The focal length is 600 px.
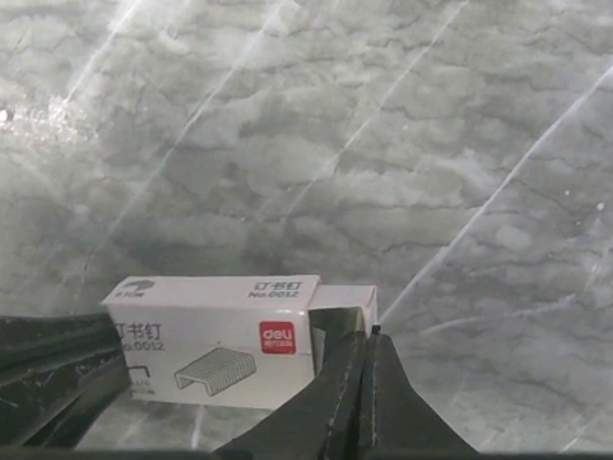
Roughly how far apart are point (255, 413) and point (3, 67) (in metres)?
0.12

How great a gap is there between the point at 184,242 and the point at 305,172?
42 mm

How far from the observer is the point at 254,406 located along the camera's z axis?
15.3 centimetres

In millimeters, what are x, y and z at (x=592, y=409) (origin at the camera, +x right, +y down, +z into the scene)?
(90, 56, 175)

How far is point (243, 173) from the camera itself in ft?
0.56

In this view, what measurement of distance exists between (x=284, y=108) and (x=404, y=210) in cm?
4.2

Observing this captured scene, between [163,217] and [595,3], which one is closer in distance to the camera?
[595,3]

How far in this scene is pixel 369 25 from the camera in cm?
15.4

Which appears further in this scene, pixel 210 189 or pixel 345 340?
pixel 210 189

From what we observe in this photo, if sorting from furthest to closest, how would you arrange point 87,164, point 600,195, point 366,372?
point 87,164 → point 600,195 → point 366,372

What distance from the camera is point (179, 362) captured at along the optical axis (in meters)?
0.15

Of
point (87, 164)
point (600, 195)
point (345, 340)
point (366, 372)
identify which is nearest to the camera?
point (366, 372)

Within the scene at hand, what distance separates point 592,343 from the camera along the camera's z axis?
169 mm

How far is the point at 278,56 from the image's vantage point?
0.16 metres

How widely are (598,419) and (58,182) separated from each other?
6.99 inches

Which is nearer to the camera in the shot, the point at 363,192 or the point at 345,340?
the point at 345,340

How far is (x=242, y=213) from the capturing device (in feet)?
0.57

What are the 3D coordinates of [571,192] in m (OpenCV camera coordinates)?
(0.073, -0.011, 0.157)

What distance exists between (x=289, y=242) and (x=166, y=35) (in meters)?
0.06

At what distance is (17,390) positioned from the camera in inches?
4.99

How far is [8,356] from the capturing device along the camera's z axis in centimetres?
13.2

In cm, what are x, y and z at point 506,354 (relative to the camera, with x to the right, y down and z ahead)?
(6.1, 3.8, 17.4)

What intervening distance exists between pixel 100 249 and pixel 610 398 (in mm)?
162
